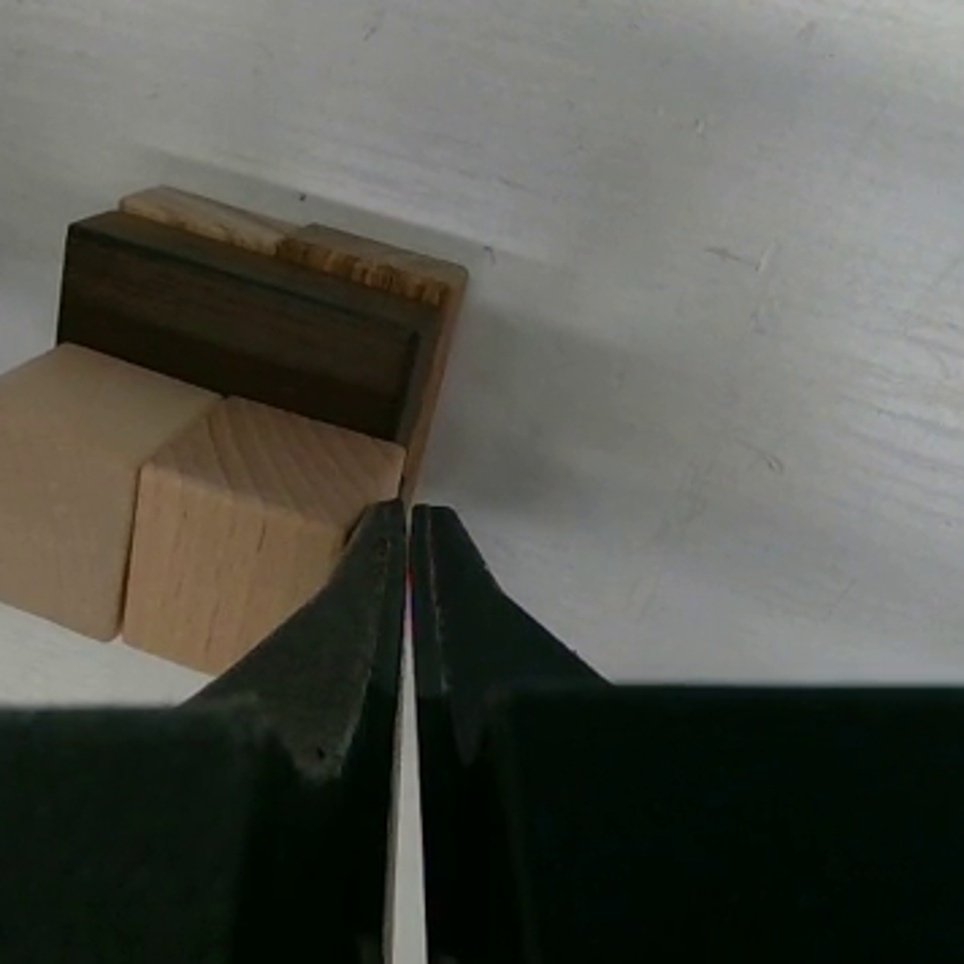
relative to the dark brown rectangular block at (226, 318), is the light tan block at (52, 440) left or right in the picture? Left
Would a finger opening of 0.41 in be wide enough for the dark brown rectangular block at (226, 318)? No
